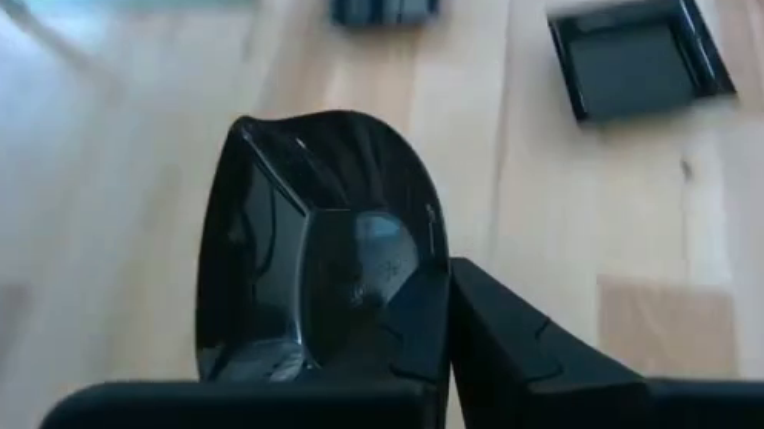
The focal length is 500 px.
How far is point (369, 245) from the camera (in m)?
0.124
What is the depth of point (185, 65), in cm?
28.8
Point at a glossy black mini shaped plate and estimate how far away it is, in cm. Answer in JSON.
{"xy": [637, 51], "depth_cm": 22.1}
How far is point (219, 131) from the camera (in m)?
0.262
